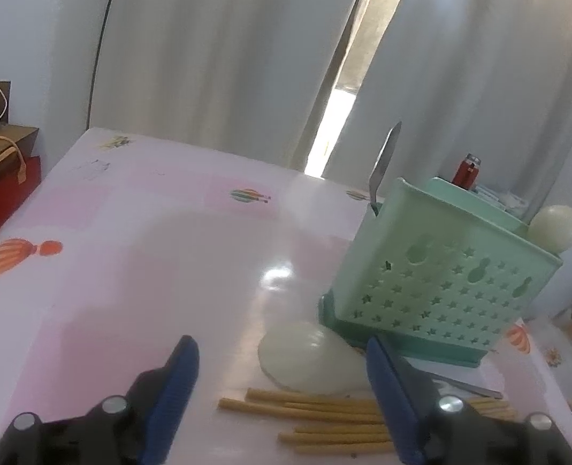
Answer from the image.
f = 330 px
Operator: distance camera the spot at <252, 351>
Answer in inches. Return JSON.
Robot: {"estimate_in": 8.8}
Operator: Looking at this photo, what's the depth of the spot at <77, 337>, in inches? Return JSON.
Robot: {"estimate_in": 7.0}
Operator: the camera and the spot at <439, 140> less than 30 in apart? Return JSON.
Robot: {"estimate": false}
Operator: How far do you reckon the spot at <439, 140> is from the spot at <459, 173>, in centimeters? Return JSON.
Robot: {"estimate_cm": 14.6}
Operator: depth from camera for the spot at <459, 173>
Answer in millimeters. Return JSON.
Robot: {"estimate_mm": 1117}
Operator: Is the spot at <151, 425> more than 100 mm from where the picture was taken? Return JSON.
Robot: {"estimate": false}
